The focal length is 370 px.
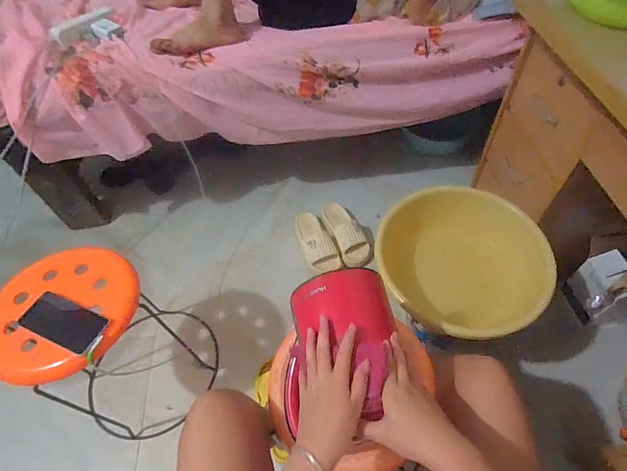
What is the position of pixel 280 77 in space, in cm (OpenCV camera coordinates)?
(-8.6, -43.0, 102.4)

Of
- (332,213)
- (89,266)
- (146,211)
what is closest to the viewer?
(89,266)

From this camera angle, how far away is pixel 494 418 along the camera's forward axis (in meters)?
0.50

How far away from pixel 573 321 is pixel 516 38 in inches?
31.39

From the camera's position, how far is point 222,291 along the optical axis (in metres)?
1.25

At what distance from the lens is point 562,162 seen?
747 millimetres

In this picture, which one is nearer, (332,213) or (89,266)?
(89,266)

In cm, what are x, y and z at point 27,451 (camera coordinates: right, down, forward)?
(-70.7, 53.7, 99.9)

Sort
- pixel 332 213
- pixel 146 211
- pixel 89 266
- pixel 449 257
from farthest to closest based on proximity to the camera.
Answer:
pixel 146 211
pixel 332 213
pixel 449 257
pixel 89 266

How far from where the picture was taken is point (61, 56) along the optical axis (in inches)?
39.16

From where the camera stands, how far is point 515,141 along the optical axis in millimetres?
928

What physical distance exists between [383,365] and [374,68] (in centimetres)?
85.1

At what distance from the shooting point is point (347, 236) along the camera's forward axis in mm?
1204

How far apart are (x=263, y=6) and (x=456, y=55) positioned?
55.9cm

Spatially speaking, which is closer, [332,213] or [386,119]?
[386,119]

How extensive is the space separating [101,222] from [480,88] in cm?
136.1

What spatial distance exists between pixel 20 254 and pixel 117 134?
0.59 metres

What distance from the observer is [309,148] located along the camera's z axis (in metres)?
1.42

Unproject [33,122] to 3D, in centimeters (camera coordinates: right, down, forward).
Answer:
(-69.8, -28.5, 100.6)

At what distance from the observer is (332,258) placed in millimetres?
1204

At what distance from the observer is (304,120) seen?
115.9cm

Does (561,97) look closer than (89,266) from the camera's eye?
Yes

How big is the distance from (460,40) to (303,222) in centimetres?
72.4
